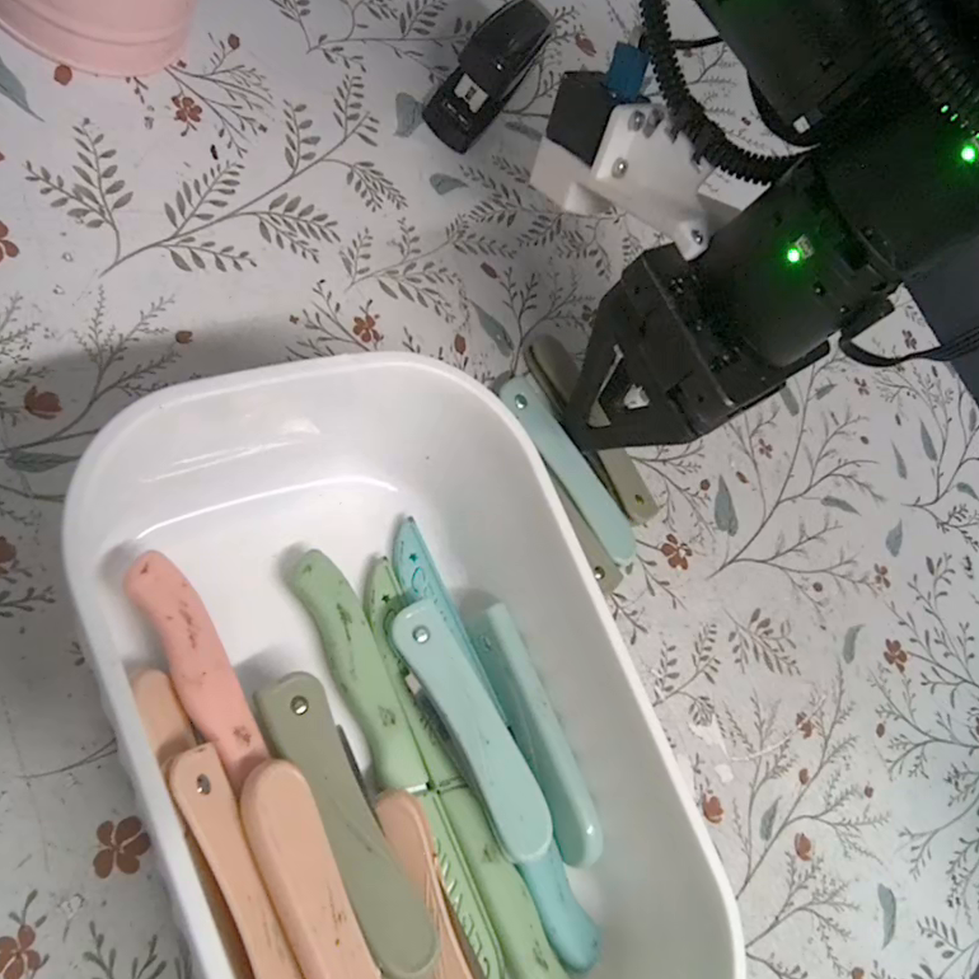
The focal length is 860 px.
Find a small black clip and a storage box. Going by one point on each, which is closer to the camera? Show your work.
Small black clip: at (486, 73), depth ≈ 42.4 cm
Storage box: at (270, 384), depth ≈ 27.4 cm
Depths: 27.4 < 42.4
Answer: storage box
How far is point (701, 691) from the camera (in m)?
0.404
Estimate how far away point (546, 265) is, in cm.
45.2
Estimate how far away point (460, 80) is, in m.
0.434
